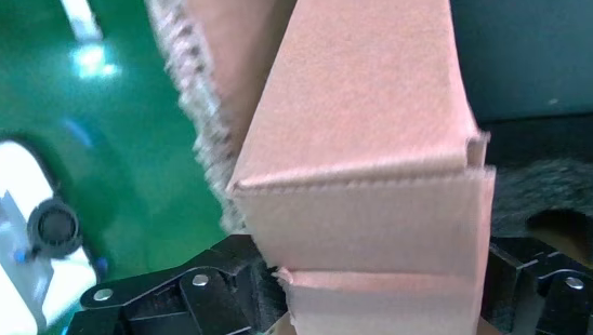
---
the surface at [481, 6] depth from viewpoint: 34.8 cm
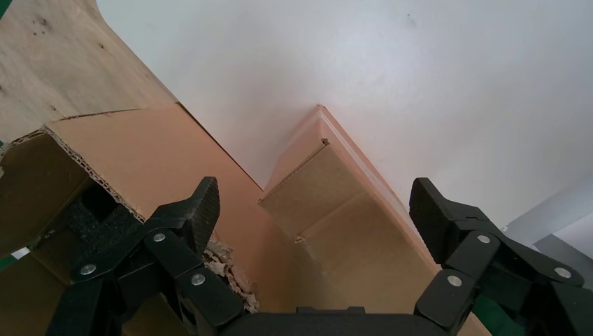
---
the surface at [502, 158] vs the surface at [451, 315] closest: the surface at [451, 315]
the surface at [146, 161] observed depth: 26.1 cm
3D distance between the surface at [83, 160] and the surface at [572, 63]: 50.7 cm
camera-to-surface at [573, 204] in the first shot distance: 29.3 cm
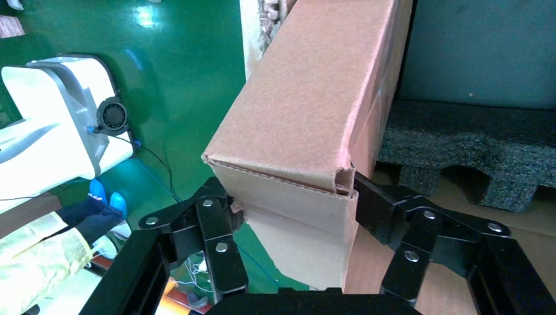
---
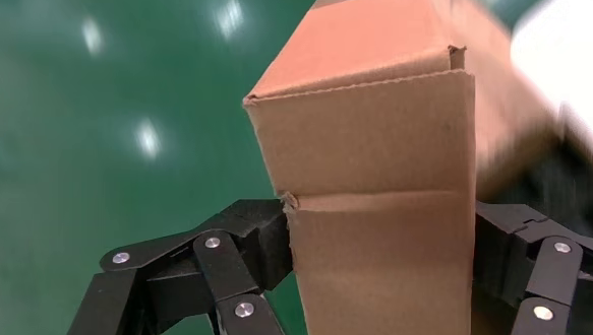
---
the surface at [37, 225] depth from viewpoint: 61.3 cm
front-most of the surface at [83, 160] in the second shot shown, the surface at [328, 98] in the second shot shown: the surface at [83, 160] in the second shot shown
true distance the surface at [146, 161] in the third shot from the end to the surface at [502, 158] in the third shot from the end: 42.1 cm
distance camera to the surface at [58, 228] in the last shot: 60.9 cm
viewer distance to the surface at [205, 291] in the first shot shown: 11.5 cm
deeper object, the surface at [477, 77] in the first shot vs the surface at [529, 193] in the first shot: the surface at [477, 77] in the first shot
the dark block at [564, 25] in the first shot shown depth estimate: 32.9 cm
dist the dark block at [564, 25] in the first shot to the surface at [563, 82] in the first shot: 4.3 cm
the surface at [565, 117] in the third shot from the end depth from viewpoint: 37.4 cm
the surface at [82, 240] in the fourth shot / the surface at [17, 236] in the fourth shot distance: 8.8 cm
